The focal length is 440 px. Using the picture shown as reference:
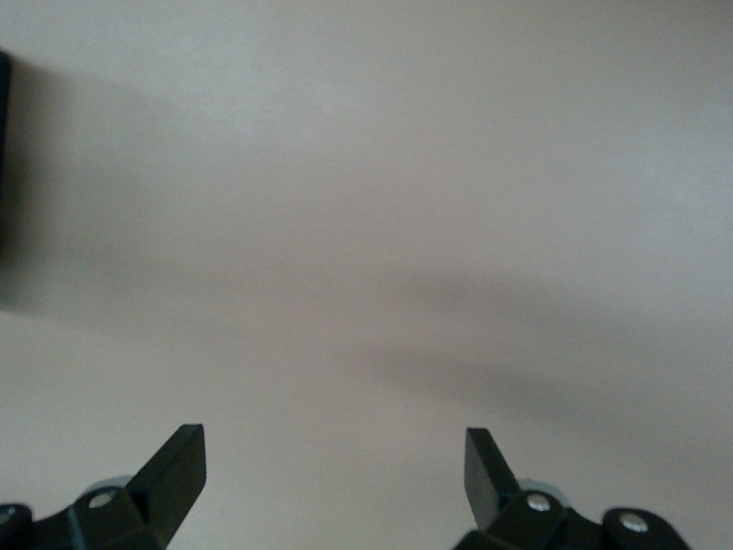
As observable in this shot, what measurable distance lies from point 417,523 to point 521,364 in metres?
0.215

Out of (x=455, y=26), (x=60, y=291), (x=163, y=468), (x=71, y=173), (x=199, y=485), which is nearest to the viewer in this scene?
(x=163, y=468)

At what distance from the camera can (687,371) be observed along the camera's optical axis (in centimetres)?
43.1

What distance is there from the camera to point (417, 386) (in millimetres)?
453

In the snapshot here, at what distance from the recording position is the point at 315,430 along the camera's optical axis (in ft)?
1.546

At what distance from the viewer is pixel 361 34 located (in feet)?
1.262

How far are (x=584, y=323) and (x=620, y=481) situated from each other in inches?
7.14

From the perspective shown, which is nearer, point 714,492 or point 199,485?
point 199,485

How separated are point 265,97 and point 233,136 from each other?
47mm

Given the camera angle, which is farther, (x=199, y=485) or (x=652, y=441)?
(x=652, y=441)

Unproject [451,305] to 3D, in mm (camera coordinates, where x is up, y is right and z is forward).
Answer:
(-28, 80, 432)

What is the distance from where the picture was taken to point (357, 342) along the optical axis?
17.57 inches

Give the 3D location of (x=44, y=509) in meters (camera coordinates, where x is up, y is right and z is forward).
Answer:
(-0.274, -0.383, 0.518)

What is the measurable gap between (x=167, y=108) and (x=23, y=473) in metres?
0.451

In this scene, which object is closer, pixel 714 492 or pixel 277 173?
pixel 277 173

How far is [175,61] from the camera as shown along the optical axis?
1.310 feet

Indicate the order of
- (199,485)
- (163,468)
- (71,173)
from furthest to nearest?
(71,173)
(199,485)
(163,468)

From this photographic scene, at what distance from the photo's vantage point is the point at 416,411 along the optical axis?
459 millimetres

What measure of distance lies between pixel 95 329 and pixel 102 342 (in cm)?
1.5

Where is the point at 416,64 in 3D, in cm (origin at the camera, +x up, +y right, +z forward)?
(18.6, 4.1, 38.7)

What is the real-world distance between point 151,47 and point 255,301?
0.252 m

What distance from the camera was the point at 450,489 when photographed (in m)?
0.476

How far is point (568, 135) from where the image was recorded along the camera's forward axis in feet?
1.284
